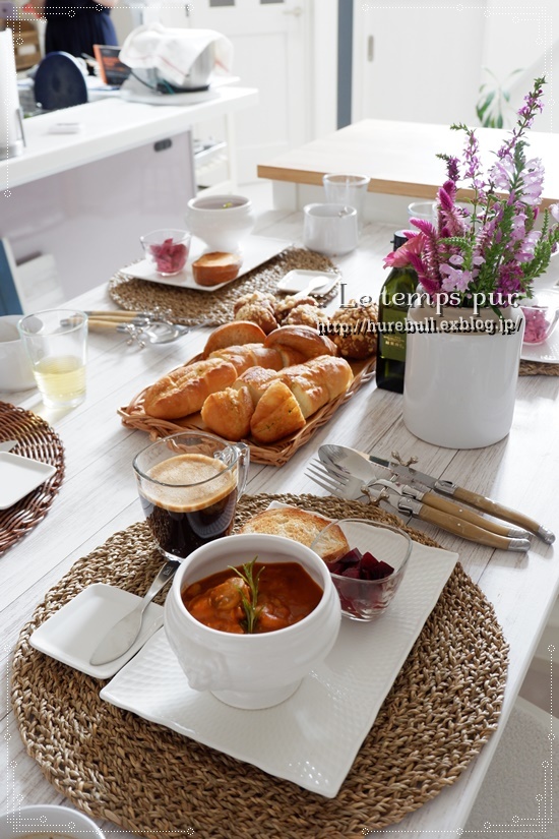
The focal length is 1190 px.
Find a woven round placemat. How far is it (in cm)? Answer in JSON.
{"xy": [224, 784], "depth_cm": 87.3}
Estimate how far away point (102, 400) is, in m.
1.402
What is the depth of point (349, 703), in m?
0.913
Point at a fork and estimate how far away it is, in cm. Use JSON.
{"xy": [419, 506], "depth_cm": 112.8}
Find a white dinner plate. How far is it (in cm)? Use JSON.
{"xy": [314, 707], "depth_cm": 91.1}
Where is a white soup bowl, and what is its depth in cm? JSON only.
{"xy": [251, 653], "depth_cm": 84.3}
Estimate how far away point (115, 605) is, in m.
1.021
